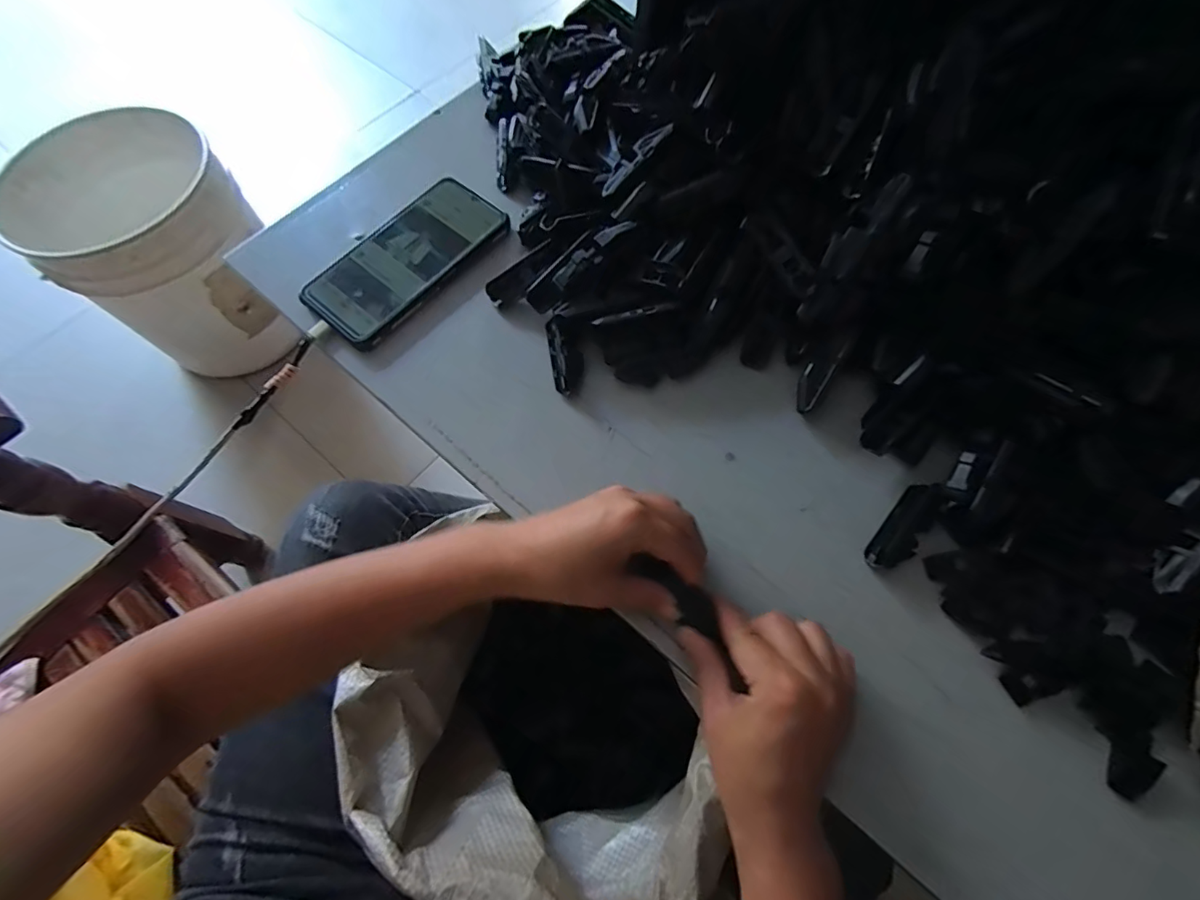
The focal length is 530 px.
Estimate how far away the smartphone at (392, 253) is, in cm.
44.0
